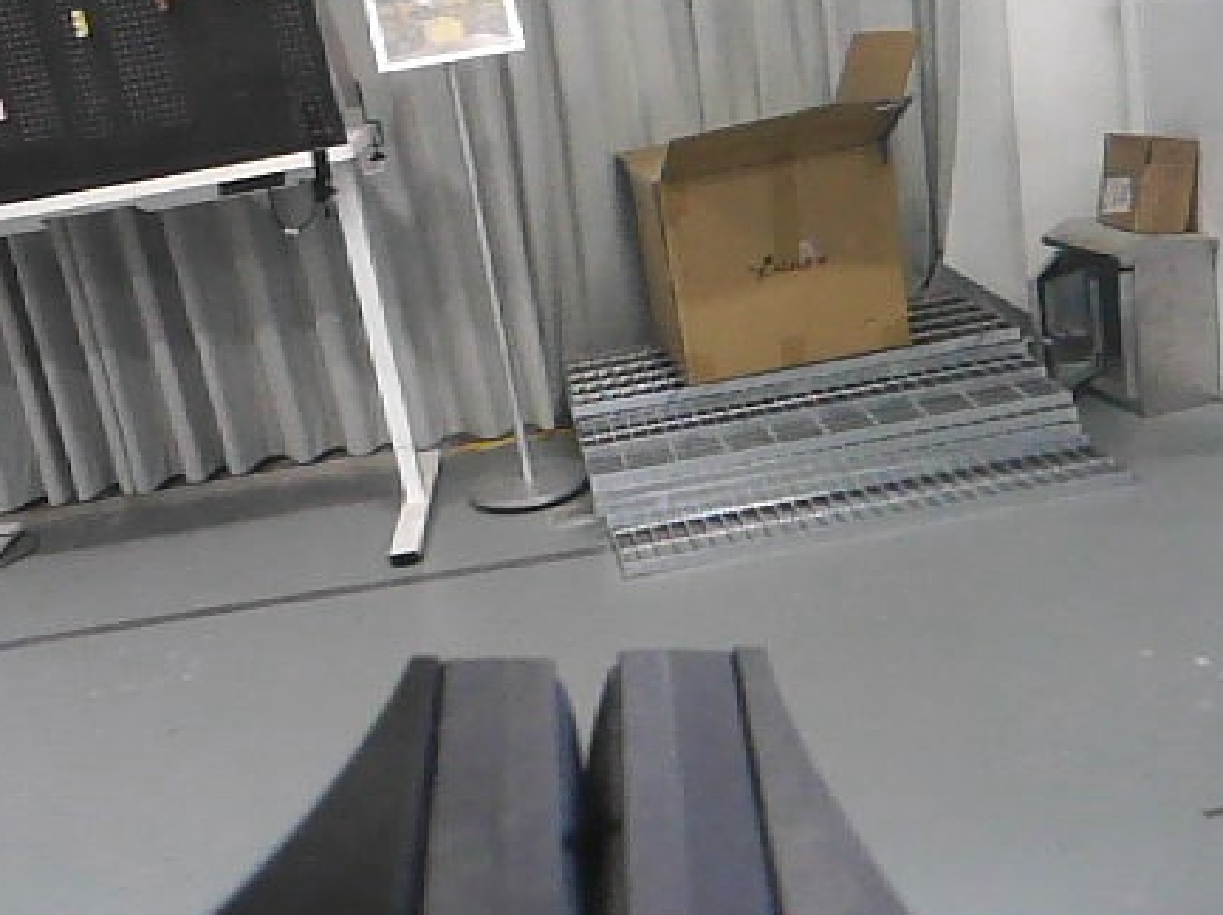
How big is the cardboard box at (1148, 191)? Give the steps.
True size: about 19.5 cm
Opposite edges: (1148, 136), (1148, 232)
Size in pixels = 232 - 136 = 96 px
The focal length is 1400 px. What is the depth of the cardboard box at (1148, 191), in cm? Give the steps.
Distance = focal length * true size / size in pixels = 1400 * 19.5 / 96 = 284.4 cm
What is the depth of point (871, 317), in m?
2.919
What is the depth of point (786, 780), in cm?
10.2
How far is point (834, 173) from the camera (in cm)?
283.9
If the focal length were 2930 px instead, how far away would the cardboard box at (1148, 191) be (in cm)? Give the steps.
Distance = focal length * true size / size in pixels = 2930 * 19.5 / 96 = 595.2 cm
